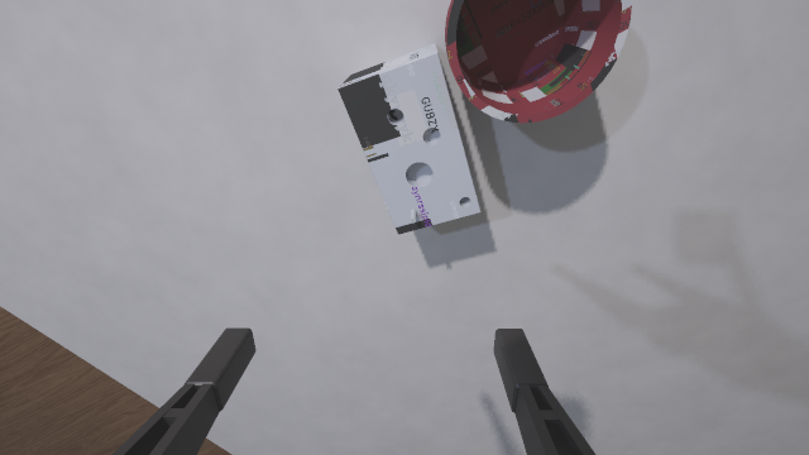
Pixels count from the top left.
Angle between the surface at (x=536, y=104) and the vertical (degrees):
1°
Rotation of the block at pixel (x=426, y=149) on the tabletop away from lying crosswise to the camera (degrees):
71°
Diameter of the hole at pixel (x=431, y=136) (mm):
13 mm
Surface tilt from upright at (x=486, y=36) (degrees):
90°
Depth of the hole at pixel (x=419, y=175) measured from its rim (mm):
11 mm
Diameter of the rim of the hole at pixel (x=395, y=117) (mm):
11 mm
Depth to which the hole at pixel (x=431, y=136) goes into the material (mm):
8 mm
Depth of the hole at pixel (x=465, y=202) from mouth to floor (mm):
9 mm
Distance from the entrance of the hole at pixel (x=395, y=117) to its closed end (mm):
13 mm
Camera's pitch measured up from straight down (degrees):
32°
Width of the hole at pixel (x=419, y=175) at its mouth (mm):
21 mm
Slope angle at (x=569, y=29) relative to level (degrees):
82°
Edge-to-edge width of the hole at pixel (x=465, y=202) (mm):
9 mm
